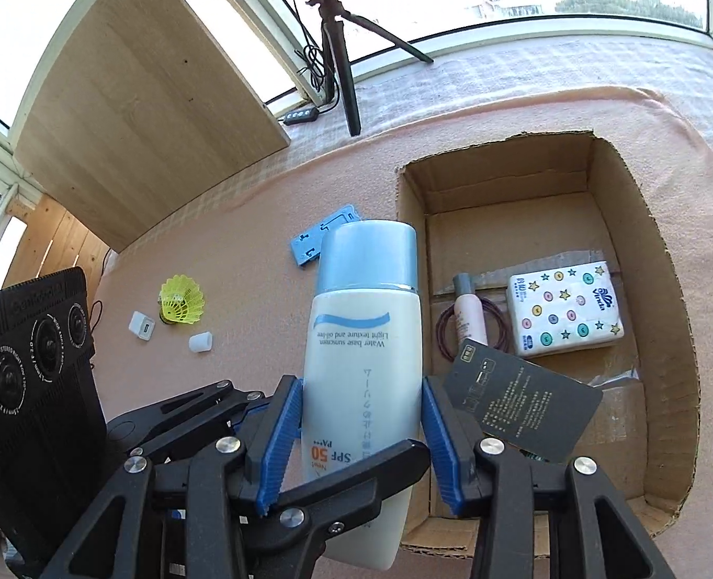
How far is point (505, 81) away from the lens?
302 mm

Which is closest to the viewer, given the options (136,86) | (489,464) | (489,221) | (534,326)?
(489,464)

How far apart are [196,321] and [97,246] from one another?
1.841 ft

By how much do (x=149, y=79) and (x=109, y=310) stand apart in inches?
17.74

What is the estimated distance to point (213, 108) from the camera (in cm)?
36.2

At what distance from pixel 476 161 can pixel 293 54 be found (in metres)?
0.331

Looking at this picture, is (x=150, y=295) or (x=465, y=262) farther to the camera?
(x=150, y=295)

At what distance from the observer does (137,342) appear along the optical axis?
1.342 feet

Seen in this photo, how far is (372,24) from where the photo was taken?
0.301 meters

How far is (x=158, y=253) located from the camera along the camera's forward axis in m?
0.485

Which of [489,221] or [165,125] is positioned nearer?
[489,221]

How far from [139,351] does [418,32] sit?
0.652 meters

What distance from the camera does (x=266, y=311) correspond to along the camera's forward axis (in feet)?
0.995

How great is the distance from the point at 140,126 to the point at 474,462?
1.793ft

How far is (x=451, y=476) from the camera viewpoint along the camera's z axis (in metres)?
0.066

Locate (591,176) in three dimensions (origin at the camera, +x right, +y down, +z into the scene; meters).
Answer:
(0.178, -0.088, 0.187)

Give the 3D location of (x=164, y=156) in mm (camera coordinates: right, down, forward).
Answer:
(-303, -213, 416)

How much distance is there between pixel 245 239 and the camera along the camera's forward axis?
1.209ft

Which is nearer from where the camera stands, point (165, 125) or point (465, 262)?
point (465, 262)

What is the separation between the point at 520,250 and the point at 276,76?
46.6 cm

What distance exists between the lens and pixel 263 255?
0.340m

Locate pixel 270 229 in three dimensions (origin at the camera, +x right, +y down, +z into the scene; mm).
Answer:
(-98, -68, 354)

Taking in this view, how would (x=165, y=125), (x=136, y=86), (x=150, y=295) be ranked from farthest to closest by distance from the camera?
1. (x=150, y=295)
2. (x=165, y=125)
3. (x=136, y=86)
